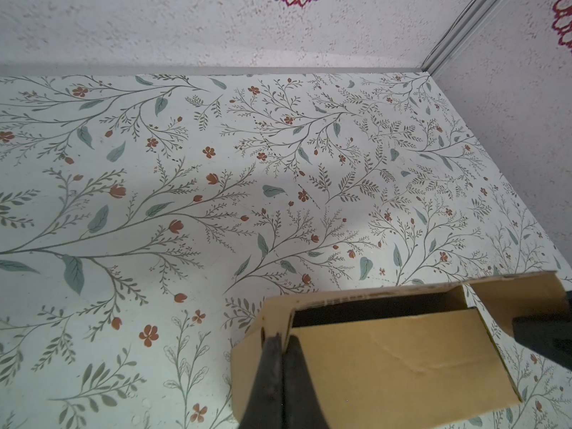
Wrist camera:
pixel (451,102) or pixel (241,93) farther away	pixel (451,102)
